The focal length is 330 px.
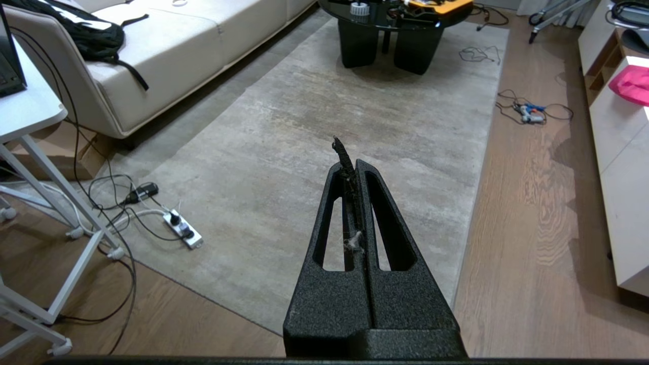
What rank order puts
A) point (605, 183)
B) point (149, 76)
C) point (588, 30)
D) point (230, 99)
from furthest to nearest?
point (588, 30)
point (230, 99)
point (149, 76)
point (605, 183)

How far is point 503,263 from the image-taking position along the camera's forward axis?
127.4 centimetres

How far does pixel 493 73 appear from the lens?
2.246m

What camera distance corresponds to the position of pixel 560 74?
2256 millimetres

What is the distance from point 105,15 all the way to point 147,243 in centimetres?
134.8

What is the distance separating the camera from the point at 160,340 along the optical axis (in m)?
1.078

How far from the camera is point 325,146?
1.679 metres

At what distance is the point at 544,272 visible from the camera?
1250 mm

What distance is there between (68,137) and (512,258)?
2042 millimetres

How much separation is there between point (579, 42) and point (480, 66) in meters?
0.800

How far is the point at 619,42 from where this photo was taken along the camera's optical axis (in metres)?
1.679

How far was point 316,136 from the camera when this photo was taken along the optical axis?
1.762 meters

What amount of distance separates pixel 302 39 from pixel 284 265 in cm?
192.0

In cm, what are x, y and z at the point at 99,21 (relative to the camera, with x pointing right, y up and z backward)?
(-103.7, 76.3, -149.9)

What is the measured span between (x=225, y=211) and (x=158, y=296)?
0.415 meters

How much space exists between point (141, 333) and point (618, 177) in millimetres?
1845

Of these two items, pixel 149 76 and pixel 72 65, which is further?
pixel 149 76

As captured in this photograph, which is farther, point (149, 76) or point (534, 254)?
point (149, 76)

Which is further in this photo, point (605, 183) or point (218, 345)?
point (605, 183)

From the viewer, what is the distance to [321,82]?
83.54 inches

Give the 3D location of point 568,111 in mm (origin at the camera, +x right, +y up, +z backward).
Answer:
(1460, 459, -1962)

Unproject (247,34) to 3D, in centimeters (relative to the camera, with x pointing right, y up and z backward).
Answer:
(-48.2, 95.7, -204.8)

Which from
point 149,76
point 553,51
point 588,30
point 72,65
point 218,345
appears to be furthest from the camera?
point 553,51
